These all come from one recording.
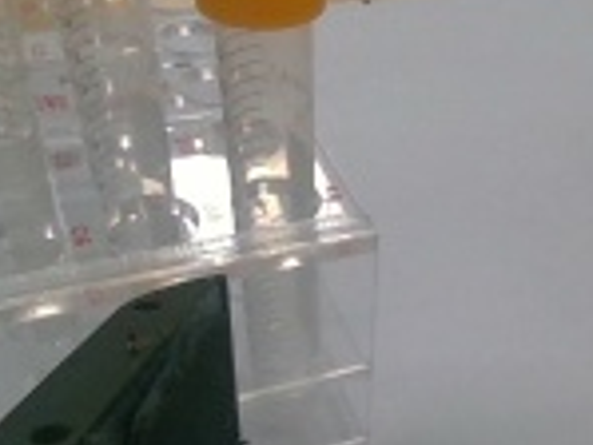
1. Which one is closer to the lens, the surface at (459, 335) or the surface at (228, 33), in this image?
surface at (228, 33)
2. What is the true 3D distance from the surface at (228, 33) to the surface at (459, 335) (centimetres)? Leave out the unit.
12.8
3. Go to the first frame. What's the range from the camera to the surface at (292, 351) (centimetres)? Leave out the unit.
18.2
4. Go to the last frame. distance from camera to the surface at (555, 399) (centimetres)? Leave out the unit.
22.3
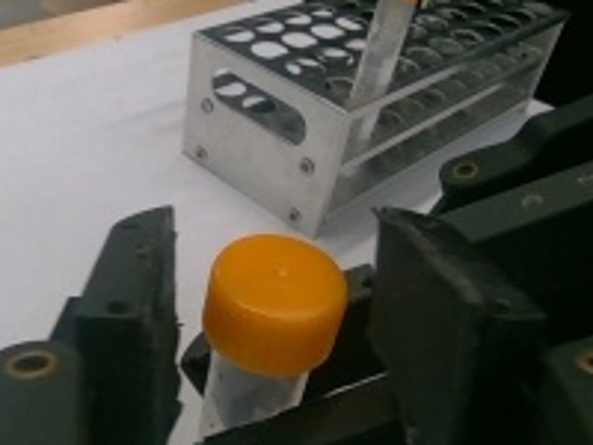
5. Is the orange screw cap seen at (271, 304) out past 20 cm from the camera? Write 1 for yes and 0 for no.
0
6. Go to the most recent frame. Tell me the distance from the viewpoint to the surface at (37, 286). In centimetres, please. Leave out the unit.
27.2
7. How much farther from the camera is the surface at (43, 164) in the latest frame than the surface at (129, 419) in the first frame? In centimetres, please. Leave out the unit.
27.1
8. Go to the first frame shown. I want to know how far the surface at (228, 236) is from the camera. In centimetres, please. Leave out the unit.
16.6
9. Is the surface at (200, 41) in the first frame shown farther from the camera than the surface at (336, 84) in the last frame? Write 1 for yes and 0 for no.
0
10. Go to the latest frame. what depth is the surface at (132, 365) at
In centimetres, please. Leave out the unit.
7.4
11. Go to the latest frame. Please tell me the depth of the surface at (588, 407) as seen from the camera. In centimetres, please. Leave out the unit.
6.2
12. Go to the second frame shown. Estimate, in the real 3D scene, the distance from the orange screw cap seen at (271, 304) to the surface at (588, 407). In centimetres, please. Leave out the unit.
4.4
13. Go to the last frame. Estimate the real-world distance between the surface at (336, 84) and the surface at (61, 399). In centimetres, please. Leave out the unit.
27.1
